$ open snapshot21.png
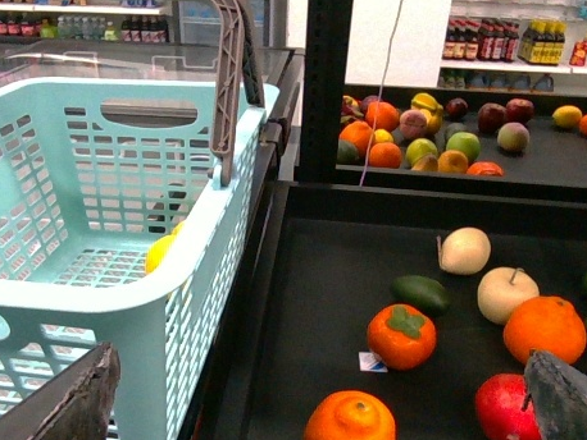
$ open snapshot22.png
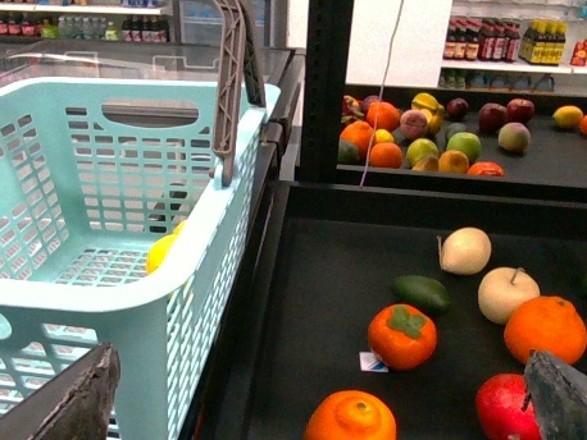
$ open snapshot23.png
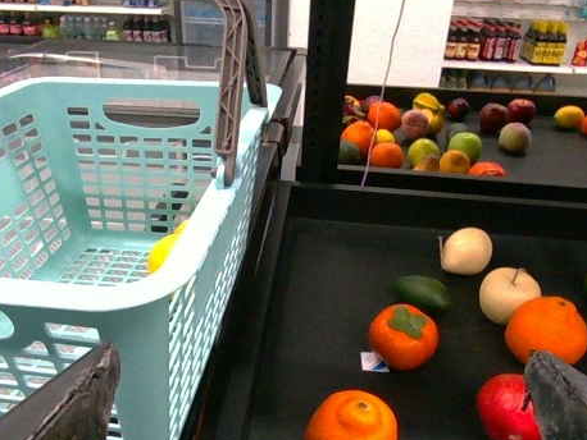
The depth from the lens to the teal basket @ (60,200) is 568 millimeters.
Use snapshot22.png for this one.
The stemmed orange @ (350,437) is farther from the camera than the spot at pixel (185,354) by 149 millimeters.
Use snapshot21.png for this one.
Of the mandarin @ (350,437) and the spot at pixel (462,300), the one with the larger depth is the spot at pixel (462,300).
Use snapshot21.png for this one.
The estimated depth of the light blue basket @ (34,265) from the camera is 519 millimeters.
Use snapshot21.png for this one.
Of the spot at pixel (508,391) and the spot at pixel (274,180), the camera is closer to the spot at pixel (508,391).
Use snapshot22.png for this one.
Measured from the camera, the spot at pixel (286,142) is 1094 millimeters away.
